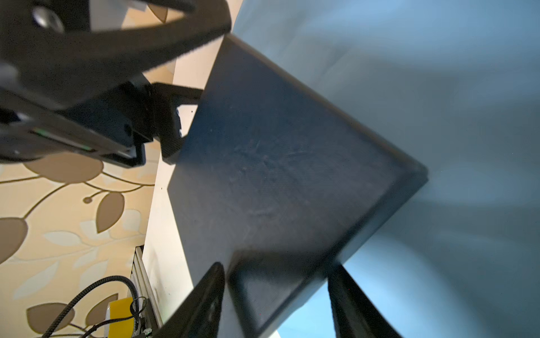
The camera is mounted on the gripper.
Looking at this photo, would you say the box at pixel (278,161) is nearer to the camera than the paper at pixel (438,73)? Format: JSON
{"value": true}
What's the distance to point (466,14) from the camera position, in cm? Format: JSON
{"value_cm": 9.8}
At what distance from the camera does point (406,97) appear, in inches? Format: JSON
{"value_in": 4.5}
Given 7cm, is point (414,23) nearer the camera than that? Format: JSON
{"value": false}
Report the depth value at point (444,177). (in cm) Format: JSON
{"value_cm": 9.8}
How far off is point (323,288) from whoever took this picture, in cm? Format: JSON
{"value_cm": 13.7}
